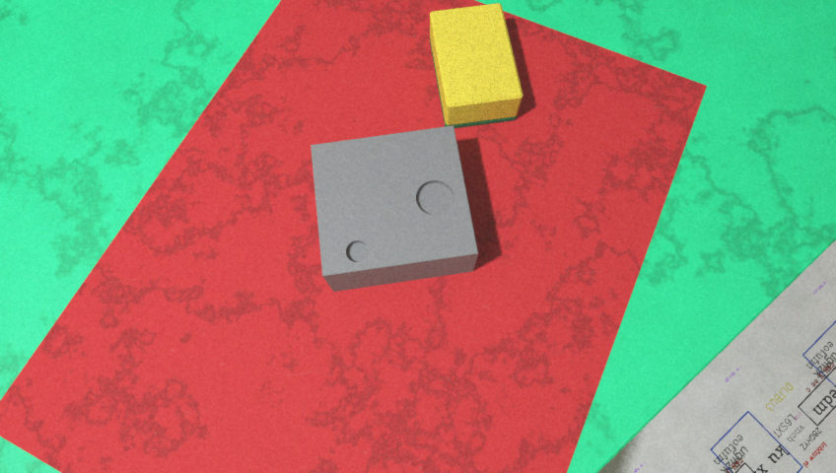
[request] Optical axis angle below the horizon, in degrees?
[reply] about 71°
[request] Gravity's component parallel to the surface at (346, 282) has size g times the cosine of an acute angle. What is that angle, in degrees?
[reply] about 0°
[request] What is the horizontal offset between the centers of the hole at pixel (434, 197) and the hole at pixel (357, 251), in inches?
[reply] about 2.8 inches
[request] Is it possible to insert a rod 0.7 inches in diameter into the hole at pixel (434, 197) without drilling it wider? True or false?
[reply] true
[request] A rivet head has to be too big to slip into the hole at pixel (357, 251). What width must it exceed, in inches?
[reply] about 0.7 inches
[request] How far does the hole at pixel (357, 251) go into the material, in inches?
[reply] about 0.2 inches
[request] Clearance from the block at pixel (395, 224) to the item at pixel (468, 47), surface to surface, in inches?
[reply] about 1.0 inches
